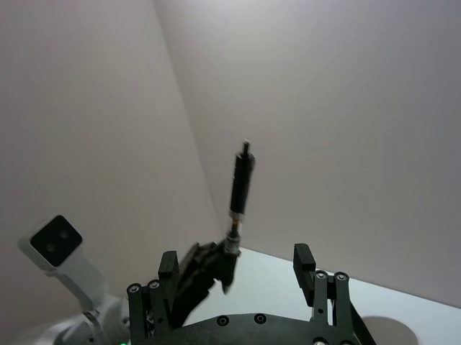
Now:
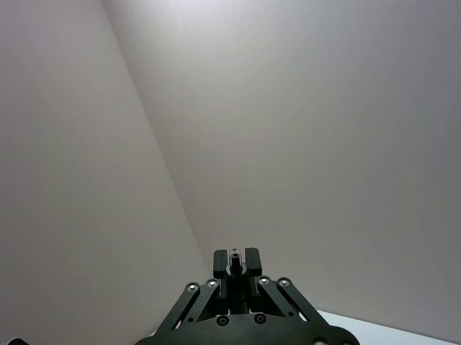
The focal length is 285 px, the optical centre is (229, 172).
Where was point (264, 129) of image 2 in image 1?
[274, 82]
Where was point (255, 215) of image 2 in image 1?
[258, 167]
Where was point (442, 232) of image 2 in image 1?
[426, 186]
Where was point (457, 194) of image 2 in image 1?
[444, 150]
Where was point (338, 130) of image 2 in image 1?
[342, 84]
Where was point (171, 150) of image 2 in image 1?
[186, 102]
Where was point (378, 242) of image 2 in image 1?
[367, 195]
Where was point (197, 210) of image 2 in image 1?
[205, 162]
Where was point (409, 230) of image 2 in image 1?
[396, 184]
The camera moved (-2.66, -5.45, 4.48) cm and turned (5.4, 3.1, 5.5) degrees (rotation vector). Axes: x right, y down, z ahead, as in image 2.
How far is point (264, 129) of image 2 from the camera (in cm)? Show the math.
In image 1: (274, 82)
Lens distortion: small
Without the rotation = (274, 82) rotated by (-5.4, -3.1, -5.5) degrees = (250, 108)
Disparity in y = 108 − 129 = -21 px
Pixels from centre = 108 − 172 = -64 px
Depth = (focal length × move down − pixels from centre × move ahead) ÷ disparity = (285 × (-5.45) − (-64) × 4.48) ÷ (-21) = (-1553.25 − (-286.72)) ÷ (-21) = -1266.53 ÷ (-21) = 60.3 cm
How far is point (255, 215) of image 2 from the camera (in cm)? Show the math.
In image 1: (258, 167)
Lens distortion: small
Without the rotation = (258, 167) rotated by (-5.4, -3.1, -5.5) degrees = (243, 192)
Disparity in y = 192 − 215 = -23 px
Pixels from centre = 192 − 172 = 20 px
Depth = (focal length × move down − pixels from centre × move ahead) ÷ disparity = (285 × (-5.45) − 20 × 4.48) ÷ (-23) = (-1553.25 − 89.6) ÷ (-23) = -1642.85 ÷ (-23) = 71.4 cm
